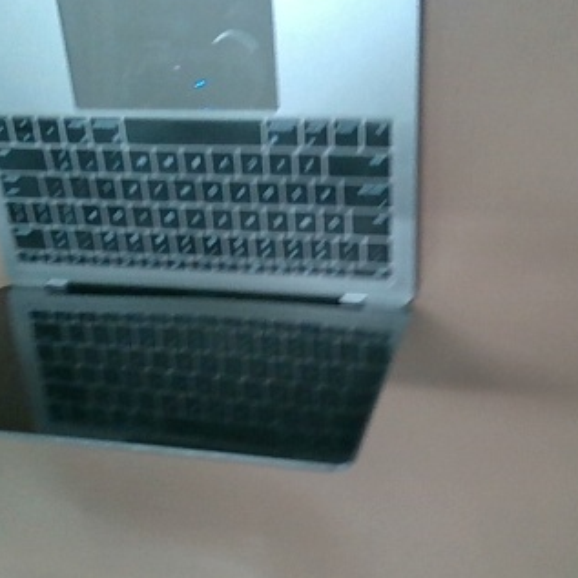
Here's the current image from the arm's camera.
Which border of the frame, right or left, lies furthest from the laptop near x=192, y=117?
right

Is the laptop lost if only the right half of the frame is kept?
yes

